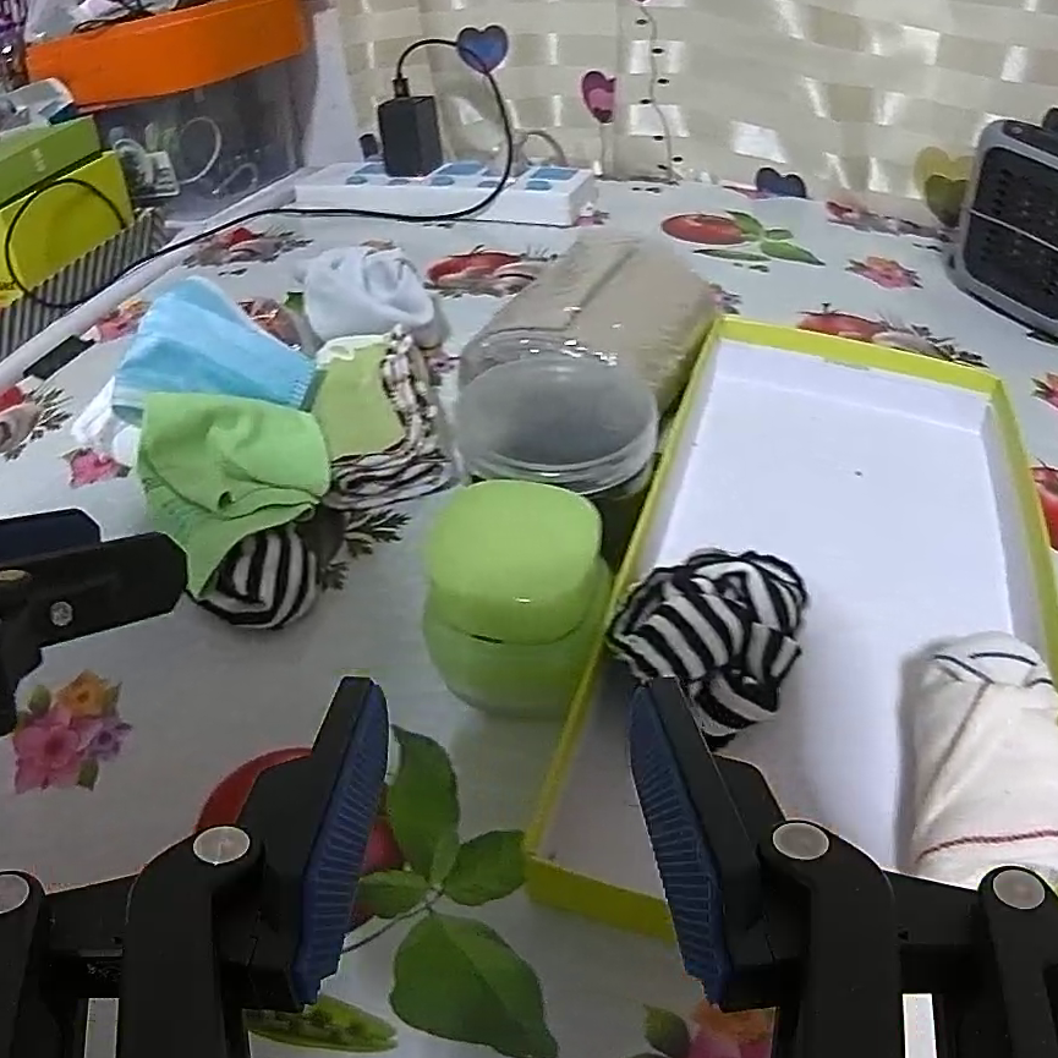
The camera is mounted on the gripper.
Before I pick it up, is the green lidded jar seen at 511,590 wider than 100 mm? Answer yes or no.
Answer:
No.
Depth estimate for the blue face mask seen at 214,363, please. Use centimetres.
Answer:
Around 30.3 cm.
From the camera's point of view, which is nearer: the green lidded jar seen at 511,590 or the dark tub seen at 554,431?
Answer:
The green lidded jar.
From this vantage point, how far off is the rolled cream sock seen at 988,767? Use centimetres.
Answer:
Around 15.6 cm.
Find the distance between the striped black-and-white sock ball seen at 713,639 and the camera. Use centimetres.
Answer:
Around 20.9 cm.
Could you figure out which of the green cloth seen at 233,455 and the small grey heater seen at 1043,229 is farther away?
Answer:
The small grey heater.
